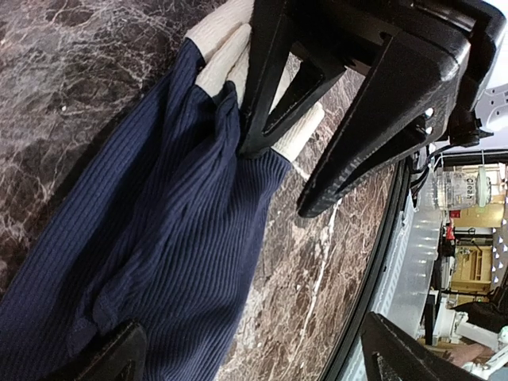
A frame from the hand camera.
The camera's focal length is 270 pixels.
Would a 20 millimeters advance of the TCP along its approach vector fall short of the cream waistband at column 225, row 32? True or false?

true

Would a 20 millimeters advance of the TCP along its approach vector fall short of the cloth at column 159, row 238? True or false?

false

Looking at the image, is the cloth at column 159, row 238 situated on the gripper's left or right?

Left, that's it.

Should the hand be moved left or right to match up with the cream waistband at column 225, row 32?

Left, I think.

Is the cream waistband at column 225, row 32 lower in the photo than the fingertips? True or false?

False.

